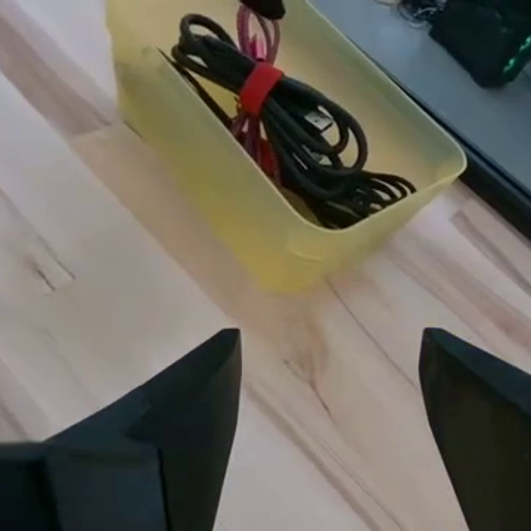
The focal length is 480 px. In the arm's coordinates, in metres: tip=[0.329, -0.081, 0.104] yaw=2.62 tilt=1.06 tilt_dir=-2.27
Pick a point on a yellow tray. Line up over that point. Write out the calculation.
Yellow tray: at (289, 251)
Going straight down, the gripper lands at: (235, 482)
Gap right in the picture ≈ 0.009 m
Gap up in the picture ≈ 0.087 m
Picture right, in the arm's axes = (cos(yaw), sin(yaw)) = (cos(2.62), sin(2.62)) = (-0.867, 0.498)
Picture up, in the arm's axes = (-sin(yaw), cos(yaw)) = (-0.498, -0.867)
Move = gap right × picture right + gap up × picture up = 0.009 × (-0.867, 0.498) + 0.087 × (-0.498, -0.867) = (-0.051, -0.071) m
New position = tip + move = (0.329, -0.081) + (-0.051, -0.071) = (0.278, -0.152) m
Length of the move = √((-0.051)² + (-0.071)²) = 0.087 m
Lined up to begin with (within 0.02 m)? 0.087 ≥ 0.02, so no
